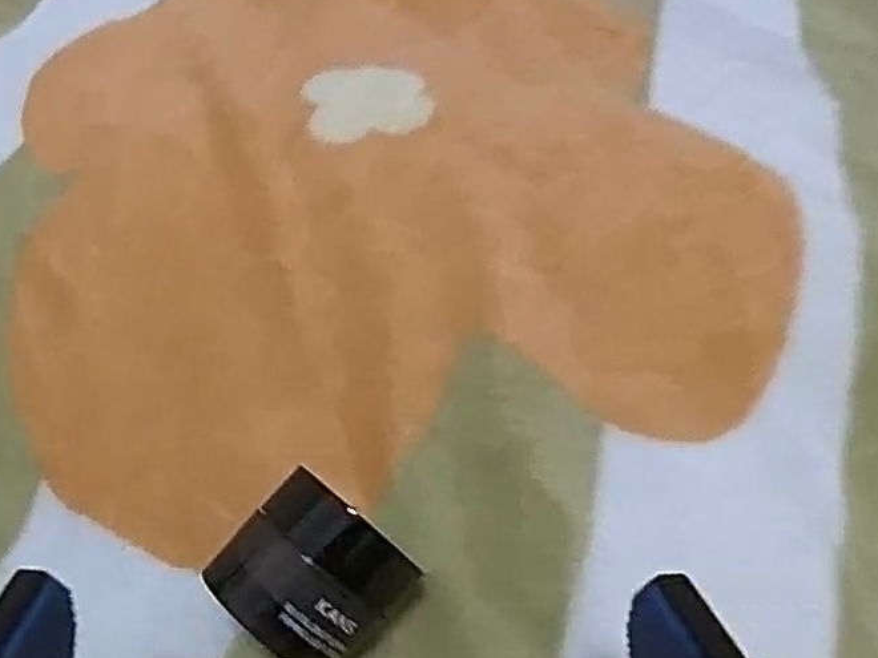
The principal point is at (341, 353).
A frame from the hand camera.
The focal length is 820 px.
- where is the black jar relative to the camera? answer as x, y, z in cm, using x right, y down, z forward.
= (-0.4, 4.0, 15.2)
